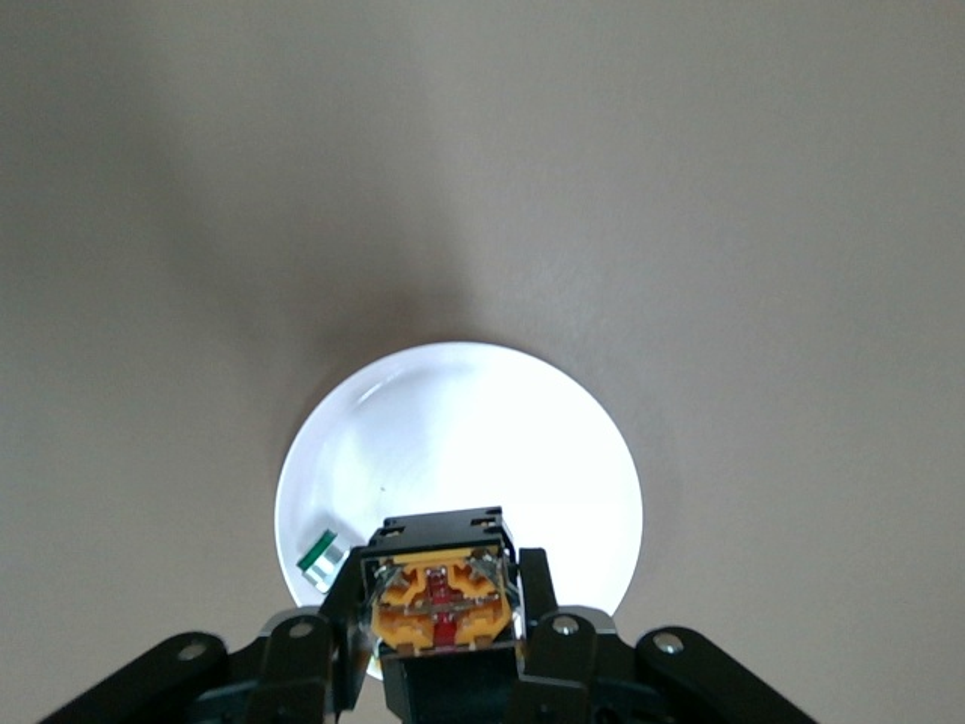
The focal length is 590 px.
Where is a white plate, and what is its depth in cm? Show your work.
Pixel: (447, 426)
Edges: (282, 470), (637, 480)
Size in the image = √((637 − 282)² + (480 − 470)²) = 355 px
Physical size ≈ 17.8 cm
Distance from the camera = focal length × physical size ÷ size in the image = 590 × 17.8 ÷ 355 = 29.6 cm
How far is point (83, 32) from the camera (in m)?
0.28
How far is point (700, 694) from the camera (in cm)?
9.3
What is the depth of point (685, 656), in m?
0.10
